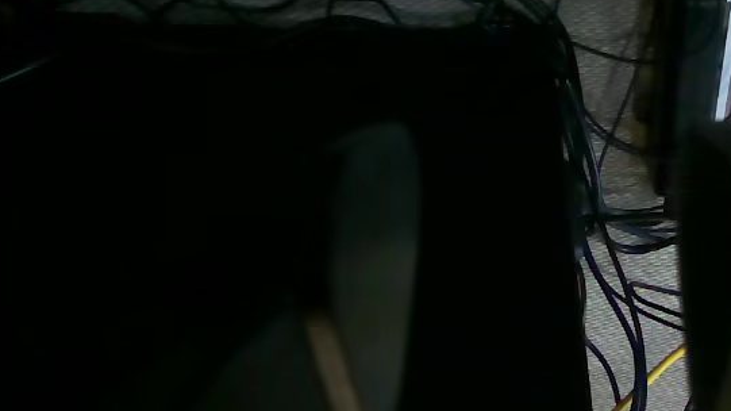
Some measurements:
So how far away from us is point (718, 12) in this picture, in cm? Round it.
About 55 centimeters

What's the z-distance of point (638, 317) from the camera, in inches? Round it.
About 28 inches

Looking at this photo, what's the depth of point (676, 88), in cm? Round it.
About 60 centimeters

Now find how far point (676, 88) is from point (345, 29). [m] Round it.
About 0.29 meters

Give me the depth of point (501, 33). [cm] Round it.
About 63 centimeters

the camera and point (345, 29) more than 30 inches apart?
Nope

